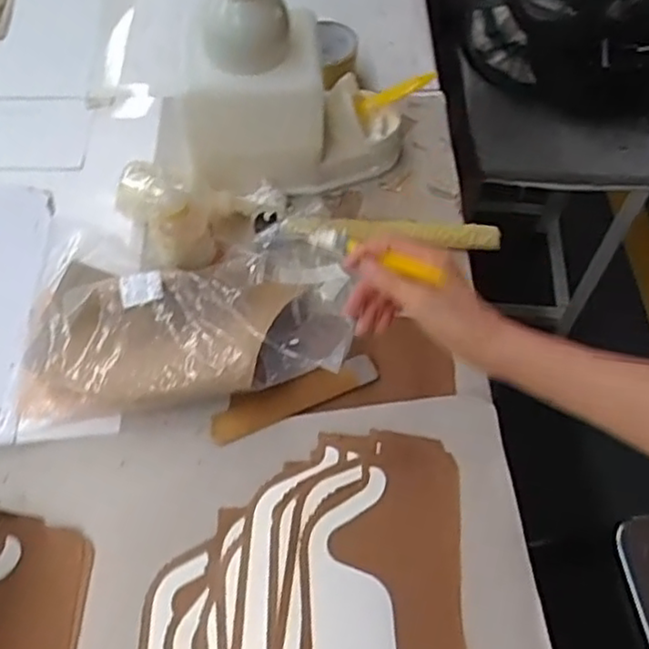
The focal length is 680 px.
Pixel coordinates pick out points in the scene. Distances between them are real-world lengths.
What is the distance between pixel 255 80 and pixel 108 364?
310mm

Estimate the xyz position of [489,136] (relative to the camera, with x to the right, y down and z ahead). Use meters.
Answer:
(0.264, -0.303, 1.089)

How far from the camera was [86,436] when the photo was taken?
65.4 cm

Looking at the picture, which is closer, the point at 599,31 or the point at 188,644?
the point at 188,644

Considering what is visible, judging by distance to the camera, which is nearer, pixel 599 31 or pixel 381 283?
pixel 381 283

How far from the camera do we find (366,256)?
1.788ft

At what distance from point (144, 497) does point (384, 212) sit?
0.40 meters

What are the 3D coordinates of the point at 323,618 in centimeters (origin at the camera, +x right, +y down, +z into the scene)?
(-0.1, 23.8, 56.2)

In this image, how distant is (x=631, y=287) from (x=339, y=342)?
3.731ft

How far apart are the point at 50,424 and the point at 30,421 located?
0.02 meters

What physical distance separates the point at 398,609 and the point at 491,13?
33.57 inches

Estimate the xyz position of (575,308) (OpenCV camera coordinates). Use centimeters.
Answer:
(52.4, -3.5, 143.9)

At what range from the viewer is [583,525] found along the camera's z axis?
95.2 centimetres

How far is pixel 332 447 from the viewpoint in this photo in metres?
0.64

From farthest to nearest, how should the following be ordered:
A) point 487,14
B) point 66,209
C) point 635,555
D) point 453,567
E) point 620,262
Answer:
point 620,262, point 487,14, point 635,555, point 66,209, point 453,567

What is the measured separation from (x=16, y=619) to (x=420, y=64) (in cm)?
94.1

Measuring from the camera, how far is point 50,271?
0.71 m

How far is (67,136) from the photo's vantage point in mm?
848

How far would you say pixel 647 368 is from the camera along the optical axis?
0.48 m

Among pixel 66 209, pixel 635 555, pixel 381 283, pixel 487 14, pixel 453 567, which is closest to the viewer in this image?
pixel 381 283

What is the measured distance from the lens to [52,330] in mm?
675

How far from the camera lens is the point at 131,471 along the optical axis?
2.104ft
